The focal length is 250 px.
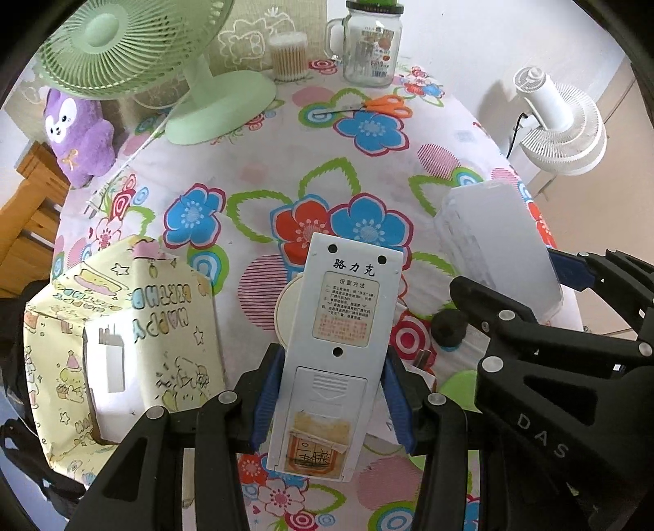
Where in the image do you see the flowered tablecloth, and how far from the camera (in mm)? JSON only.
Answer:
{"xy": [286, 171], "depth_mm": 233}

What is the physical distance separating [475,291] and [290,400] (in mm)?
98

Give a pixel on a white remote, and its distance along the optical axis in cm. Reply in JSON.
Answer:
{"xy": [341, 351], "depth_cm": 10.5}

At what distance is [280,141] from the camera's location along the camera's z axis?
0.246 meters

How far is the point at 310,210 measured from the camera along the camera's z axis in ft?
0.721

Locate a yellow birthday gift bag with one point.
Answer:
[135,351]

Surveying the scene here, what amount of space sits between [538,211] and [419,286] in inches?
8.30

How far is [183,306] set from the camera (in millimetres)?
143

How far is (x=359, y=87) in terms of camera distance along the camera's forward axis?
278 mm

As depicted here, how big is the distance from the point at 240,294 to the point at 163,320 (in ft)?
0.283

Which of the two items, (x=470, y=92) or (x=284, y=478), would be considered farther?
(x=470, y=92)

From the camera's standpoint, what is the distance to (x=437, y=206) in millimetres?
221

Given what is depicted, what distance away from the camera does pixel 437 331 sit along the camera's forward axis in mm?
187

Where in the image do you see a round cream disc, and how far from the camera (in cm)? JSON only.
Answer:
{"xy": [286, 314], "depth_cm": 18.6}

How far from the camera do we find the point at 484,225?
0.105 m

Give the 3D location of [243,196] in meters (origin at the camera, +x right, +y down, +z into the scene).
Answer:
(-0.084, -0.087, 0.226)

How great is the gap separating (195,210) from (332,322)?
20.3cm

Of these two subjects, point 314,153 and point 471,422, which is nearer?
point 471,422

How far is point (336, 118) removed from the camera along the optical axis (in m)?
0.256

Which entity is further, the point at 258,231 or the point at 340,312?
the point at 258,231

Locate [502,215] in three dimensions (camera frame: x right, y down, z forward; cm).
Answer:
(9.2, -3.7, 10.6)
